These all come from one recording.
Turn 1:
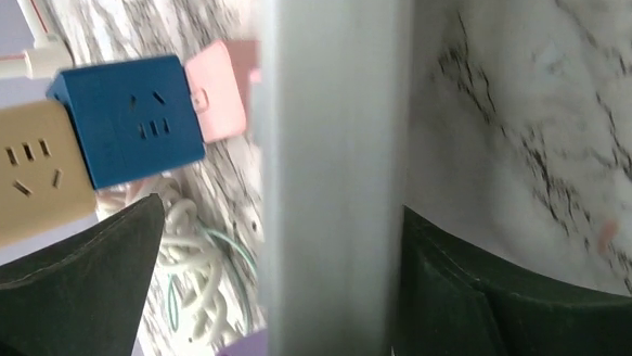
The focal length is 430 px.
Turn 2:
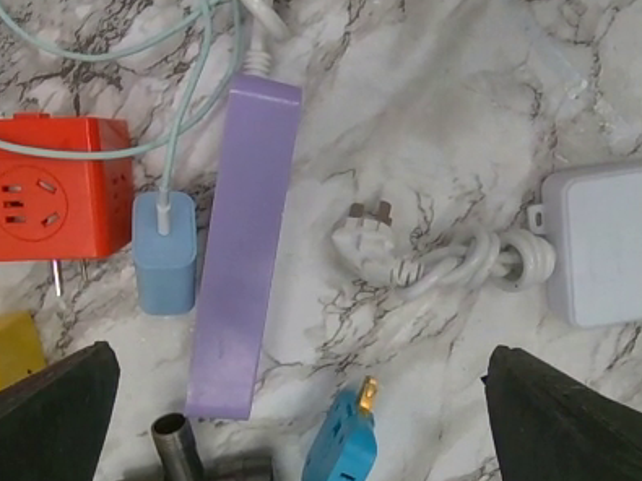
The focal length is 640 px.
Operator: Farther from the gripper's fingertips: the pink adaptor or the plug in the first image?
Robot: The plug.
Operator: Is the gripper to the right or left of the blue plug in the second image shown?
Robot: Left.
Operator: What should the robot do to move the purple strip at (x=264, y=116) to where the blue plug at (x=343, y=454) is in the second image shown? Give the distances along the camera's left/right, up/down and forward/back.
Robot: Right 3.4 centimeters / down 15.0 centimeters / forward 2.5 centimeters.
